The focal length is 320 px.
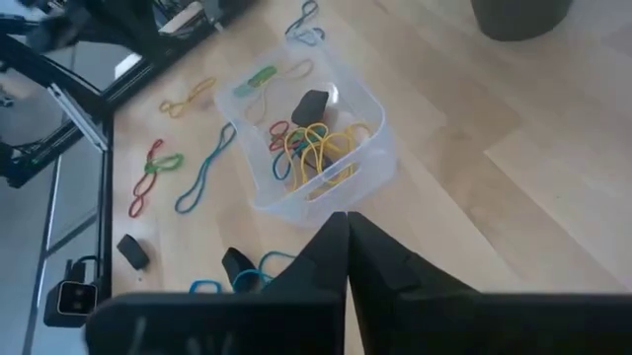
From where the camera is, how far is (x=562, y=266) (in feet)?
0.736

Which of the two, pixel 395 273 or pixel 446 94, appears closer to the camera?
pixel 395 273

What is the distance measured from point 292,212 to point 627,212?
259 mm

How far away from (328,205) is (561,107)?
8.71 inches

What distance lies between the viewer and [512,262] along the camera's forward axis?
0.785ft

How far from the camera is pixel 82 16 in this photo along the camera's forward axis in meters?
0.317

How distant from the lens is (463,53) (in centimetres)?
34.6

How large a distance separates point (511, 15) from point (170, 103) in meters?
0.531

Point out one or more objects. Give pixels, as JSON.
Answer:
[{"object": "bin", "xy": [341, 182]}]

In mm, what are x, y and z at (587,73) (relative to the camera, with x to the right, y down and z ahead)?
(241, -91, 278)

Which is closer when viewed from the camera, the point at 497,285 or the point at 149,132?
the point at 497,285

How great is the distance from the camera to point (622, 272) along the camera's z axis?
0.209m

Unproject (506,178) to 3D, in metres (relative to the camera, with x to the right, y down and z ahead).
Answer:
(0.163, 0.001, 0.268)

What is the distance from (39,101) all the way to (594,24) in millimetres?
873

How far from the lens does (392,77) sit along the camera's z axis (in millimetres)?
376

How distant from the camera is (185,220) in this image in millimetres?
420

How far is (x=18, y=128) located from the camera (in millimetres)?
666

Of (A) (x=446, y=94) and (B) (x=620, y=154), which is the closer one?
(B) (x=620, y=154)
